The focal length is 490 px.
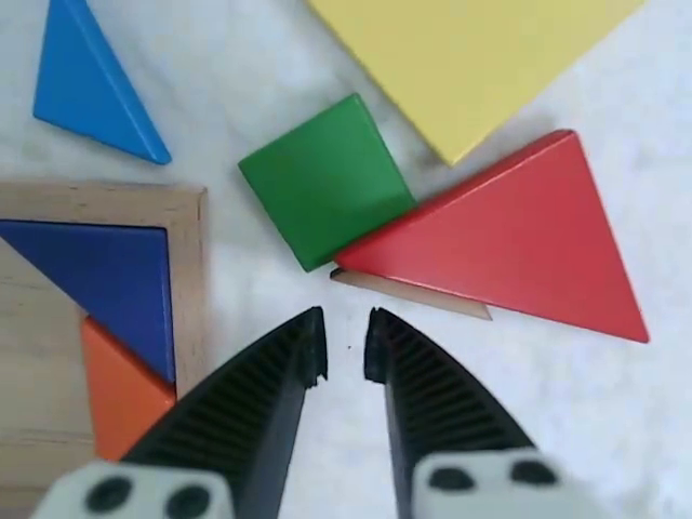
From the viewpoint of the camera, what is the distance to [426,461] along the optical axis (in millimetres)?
79

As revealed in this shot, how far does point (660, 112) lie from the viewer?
12.5cm

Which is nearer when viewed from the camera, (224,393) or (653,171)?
(224,393)

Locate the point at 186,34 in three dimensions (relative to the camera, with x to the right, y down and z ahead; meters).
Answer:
(-0.042, -0.056, 0.121)

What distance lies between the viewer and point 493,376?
15.1 cm

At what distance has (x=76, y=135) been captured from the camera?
5.10 inches

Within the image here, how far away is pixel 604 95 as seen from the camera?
12.4 cm

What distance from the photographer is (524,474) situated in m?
0.076

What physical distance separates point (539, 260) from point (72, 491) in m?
0.110

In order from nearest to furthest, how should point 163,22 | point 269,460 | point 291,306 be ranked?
point 269,460 → point 163,22 → point 291,306

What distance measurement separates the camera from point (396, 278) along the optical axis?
121mm

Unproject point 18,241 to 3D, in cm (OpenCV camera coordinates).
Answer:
(-9.2, -0.5, 13.3)

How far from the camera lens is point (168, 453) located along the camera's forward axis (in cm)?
8.3

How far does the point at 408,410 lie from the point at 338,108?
71 millimetres

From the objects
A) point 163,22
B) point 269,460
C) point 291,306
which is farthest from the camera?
point 291,306

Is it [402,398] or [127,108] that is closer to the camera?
[402,398]

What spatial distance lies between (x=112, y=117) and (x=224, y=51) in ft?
0.105

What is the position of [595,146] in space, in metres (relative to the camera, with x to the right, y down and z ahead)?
(0.062, -0.030, 0.128)

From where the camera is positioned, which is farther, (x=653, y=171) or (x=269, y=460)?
(x=653, y=171)

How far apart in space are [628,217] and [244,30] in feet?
0.368

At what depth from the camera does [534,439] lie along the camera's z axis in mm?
159

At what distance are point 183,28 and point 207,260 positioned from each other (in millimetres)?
59

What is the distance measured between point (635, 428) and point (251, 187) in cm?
14.1
